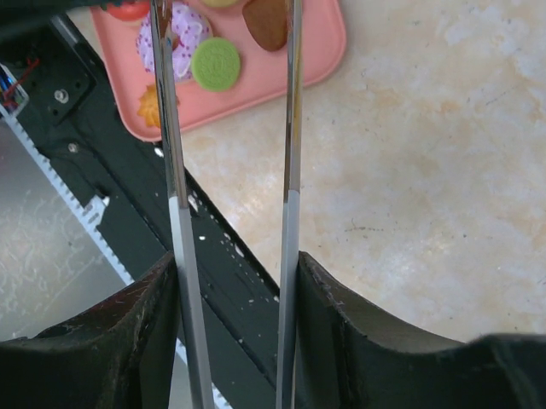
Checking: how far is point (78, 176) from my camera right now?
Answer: 380 millimetres.
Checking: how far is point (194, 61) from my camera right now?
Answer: 303 millimetres.
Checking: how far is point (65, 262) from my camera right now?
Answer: 398 millimetres.
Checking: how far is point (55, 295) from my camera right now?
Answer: 406 millimetres.
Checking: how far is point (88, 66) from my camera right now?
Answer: 367 millimetres.
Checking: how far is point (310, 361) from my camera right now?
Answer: 110 millimetres.
